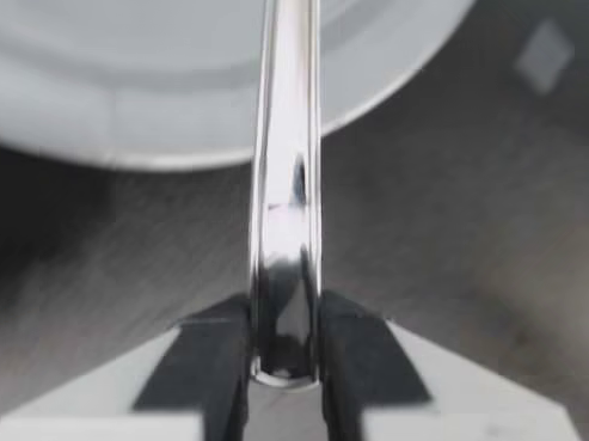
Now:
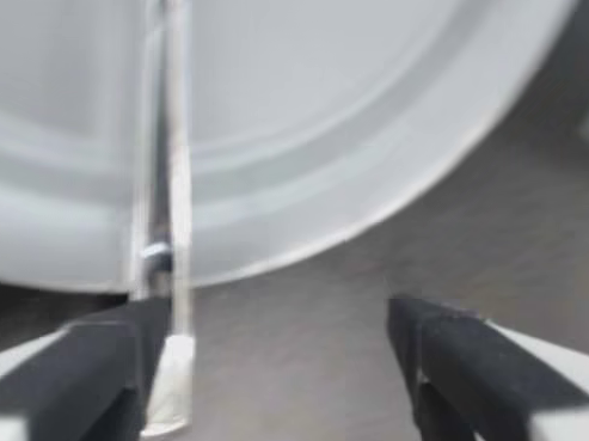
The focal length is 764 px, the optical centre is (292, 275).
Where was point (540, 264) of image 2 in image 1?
[481, 185]
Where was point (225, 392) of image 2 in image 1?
[205, 283]
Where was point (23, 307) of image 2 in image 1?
[23, 188]
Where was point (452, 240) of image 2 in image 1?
[406, 156]
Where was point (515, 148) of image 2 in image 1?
[460, 77]
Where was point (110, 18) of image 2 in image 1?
out of view
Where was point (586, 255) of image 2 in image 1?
[520, 179]
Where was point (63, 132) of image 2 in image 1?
[68, 21]
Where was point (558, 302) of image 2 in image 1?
[497, 221]
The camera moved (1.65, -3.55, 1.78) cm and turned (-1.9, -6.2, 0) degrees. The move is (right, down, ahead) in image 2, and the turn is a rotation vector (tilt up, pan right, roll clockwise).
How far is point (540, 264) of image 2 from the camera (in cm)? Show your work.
Same point in image 1: (481, 185)
Lens distortion: small
Corrected for the turn = (481, 185) rotated by (1.9, 6.2, 0) degrees = (573, 156)
Disparity in y = 156 - 264 = -108 px
Pixels from centre = 156 - 275 = -119 px
Depth = (focal length * move down - pixels from centre * move ahead) / disparity = (764 * (-3.55) - (-119) * 1.78) / (-108) = (-2712.2 - (-211.82)) / (-108) = -2500.38 / (-108) = 23.2 cm
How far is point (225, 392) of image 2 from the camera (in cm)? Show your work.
Same point in image 1: (205, 283)
Lens distortion: small
Corrected for the turn = (205, 283) rotated by (1.9, 6.2, 0) degrees = (288, 258)
Disparity in y = 258 - 392 = -134 px
Pixels from centre = 258 - 275 = -17 px
Depth = (focal length * move down - pixels from centre * move ahead) / disparity = (764 * (-3.55) - (-17) * 1.78) / (-134) = (-2712.2 - (-30.26)) / (-134) = -2681.94 / (-134) = 20.0 cm
